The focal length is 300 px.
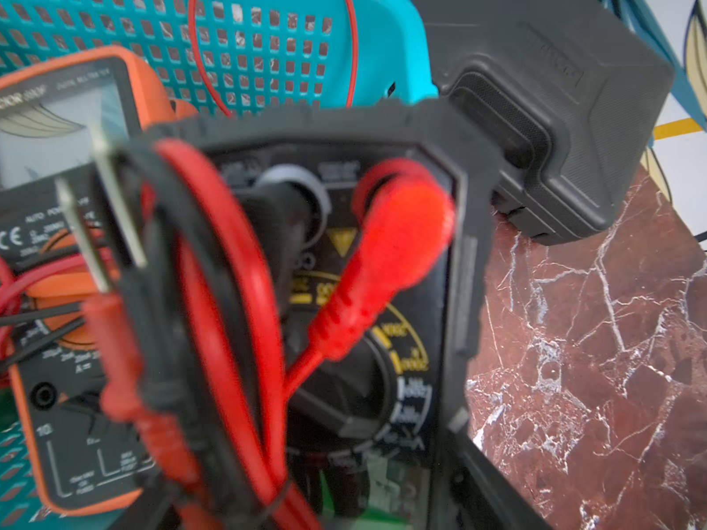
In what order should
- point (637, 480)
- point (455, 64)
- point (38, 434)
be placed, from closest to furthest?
point (38, 434) < point (455, 64) < point (637, 480)

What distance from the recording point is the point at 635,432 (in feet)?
0.992

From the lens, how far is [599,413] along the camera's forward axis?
0.969ft

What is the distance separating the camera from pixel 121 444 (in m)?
0.103

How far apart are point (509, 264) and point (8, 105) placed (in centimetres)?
35.0

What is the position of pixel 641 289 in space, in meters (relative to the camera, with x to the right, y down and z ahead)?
(0.294, 0.024, 0.333)

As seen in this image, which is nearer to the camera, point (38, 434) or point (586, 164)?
point (38, 434)

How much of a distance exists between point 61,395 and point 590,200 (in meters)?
0.337

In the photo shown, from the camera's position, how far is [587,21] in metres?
0.277

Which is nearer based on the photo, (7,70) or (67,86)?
(67,86)

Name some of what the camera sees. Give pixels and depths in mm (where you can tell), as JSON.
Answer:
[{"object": "basket", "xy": [391, 59], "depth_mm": 184}, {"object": "orange rectangular multimeter", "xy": [42, 221], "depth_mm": 107}, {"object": "black rubber-cased multimeter", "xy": [354, 394]}]

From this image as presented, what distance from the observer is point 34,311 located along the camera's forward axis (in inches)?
3.87

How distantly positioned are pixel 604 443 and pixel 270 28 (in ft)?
1.361

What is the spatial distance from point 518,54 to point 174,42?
0.835 ft

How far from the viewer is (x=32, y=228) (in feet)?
0.347

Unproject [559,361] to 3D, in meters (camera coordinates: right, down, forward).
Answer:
(0.189, 0.083, 0.293)

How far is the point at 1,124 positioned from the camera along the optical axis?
110mm

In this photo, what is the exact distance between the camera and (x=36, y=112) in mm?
112
